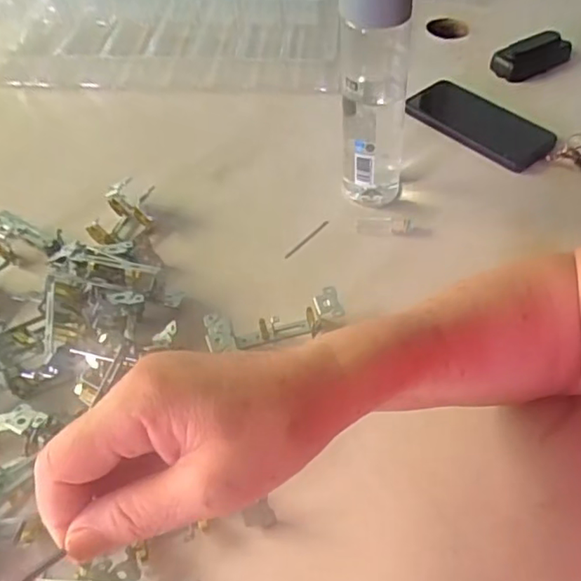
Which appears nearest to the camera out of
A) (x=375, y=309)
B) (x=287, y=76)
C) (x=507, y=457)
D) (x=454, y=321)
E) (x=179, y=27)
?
(x=454, y=321)

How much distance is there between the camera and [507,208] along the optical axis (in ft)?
1.806

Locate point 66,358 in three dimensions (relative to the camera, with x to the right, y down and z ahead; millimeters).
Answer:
(-154, 50, 414)

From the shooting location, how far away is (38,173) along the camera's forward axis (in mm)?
641

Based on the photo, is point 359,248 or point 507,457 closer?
point 507,457

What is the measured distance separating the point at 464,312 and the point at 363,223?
0.241 metres

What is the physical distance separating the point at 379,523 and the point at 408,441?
5.9 cm

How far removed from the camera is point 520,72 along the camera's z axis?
718mm

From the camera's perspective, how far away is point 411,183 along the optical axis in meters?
0.586

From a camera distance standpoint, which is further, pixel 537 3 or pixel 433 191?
pixel 537 3

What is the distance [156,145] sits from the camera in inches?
26.12

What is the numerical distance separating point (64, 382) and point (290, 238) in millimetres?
228

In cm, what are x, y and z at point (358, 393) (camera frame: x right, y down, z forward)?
(3.2, 4.8, 25.6)

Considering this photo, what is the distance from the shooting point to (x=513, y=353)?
1.051 ft

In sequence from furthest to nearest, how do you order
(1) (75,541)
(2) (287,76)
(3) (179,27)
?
(3) (179,27) > (2) (287,76) > (1) (75,541)

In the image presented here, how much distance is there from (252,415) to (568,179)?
0.489 meters

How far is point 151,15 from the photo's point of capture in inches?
30.46

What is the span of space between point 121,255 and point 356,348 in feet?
1.018

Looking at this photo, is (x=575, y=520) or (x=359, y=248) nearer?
(x=575, y=520)

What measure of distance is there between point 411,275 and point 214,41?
48.7 centimetres

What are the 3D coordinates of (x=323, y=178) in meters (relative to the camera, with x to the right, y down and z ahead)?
(0.038, -0.115, 0.611)

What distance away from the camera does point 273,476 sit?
23.0 centimetres

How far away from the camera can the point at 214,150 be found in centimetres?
65.2
